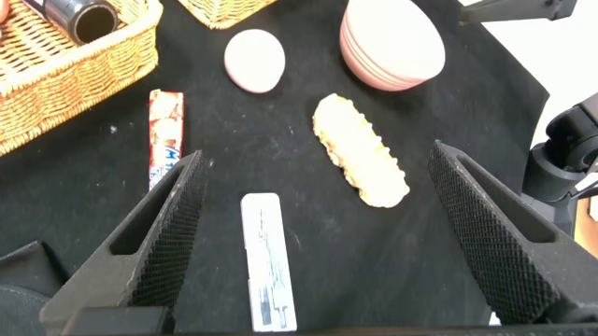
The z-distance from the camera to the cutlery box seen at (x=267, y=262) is 26.3 cm.
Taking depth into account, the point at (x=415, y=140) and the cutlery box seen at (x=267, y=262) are 27.5 cm apart.
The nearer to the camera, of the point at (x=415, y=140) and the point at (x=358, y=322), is the point at (x=358, y=322).
